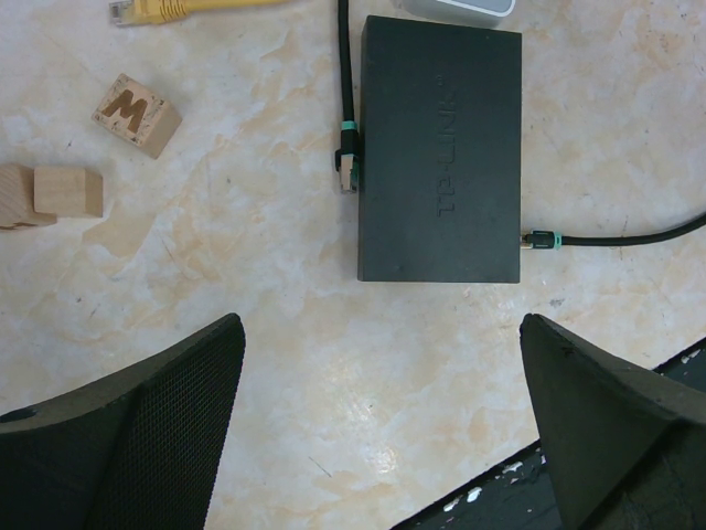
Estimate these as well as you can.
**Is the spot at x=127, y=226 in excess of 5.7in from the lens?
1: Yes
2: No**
1

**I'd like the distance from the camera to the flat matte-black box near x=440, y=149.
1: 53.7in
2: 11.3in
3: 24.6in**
2

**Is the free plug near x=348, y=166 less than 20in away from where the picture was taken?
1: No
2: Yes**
2

